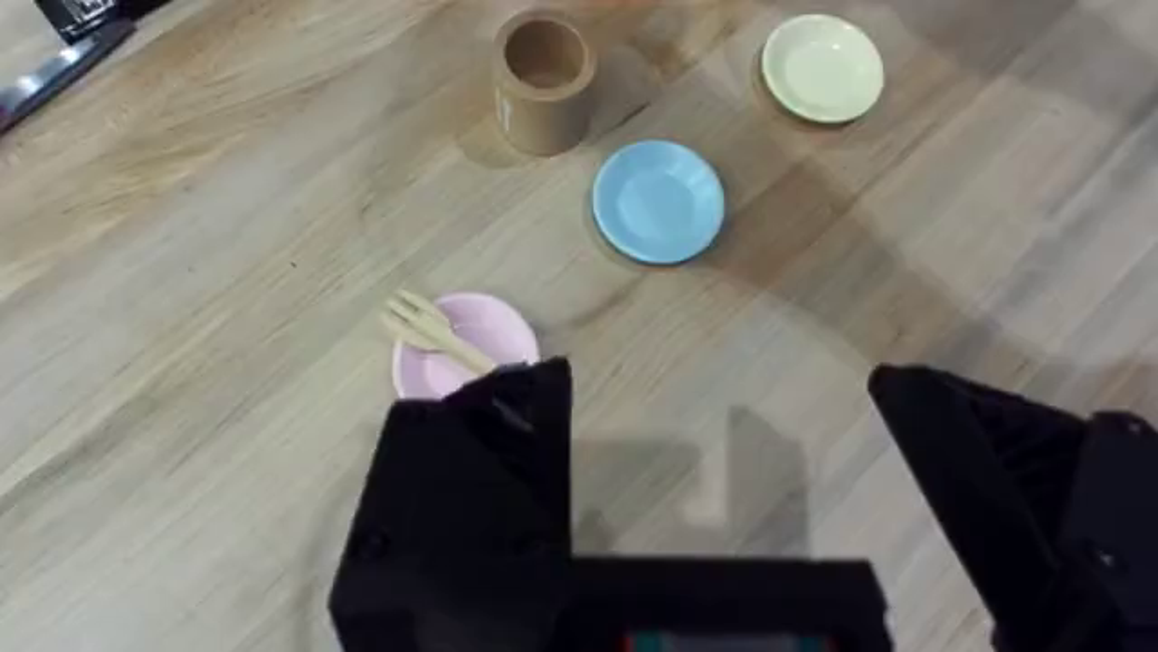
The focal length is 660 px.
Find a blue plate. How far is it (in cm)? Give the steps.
Position in the image: (657, 196)
Edges: (594, 201), (722, 201)
Apparent span = 722 − 594 = 128 px
Real span ≈ 7.7 cm
Depth = focal length × real span ÷ apparent span = 660 × 7.7 ÷ 128 = 39.7 cm
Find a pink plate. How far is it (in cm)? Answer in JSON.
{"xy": [489, 323], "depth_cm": 36.9}
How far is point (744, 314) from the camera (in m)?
0.389
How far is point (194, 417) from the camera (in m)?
0.351
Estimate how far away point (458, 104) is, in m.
0.410
